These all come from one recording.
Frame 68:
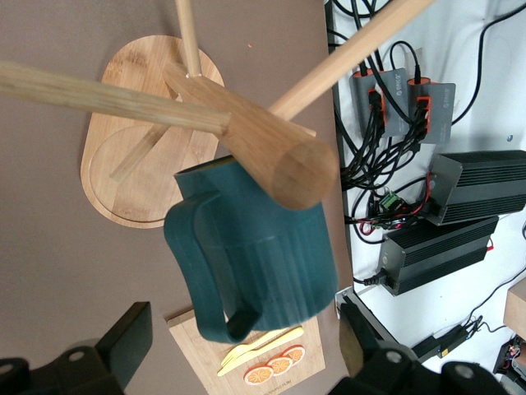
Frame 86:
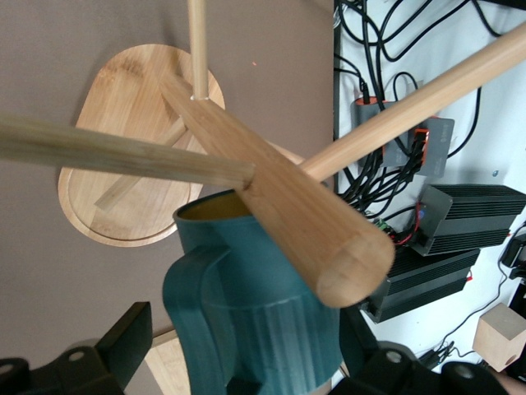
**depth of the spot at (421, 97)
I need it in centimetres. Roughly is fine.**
10 cm, roughly.

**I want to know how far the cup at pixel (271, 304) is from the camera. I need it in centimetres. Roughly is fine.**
14 cm or so.

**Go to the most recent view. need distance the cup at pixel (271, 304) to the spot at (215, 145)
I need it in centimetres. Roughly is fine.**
About 8 cm, straight-line.

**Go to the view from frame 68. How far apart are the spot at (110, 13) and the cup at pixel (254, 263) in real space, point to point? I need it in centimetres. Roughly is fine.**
They're about 28 cm apart.

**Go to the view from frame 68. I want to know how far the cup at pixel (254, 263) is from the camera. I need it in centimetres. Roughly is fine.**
The cup at pixel (254, 263) sits about 16 cm away.

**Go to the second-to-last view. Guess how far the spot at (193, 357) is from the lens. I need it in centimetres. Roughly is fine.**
Roughly 53 cm.

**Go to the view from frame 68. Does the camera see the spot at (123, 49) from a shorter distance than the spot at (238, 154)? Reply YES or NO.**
NO.

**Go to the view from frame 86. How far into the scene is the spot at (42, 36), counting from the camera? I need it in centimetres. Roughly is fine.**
I'd say 26 cm.

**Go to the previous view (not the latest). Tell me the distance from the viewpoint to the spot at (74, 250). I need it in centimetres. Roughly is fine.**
38 cm, roughly.

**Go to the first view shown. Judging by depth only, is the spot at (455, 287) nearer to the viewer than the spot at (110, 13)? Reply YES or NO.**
NO.

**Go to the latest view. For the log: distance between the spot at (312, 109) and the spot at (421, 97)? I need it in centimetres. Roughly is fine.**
Around 30 cm, point to point.

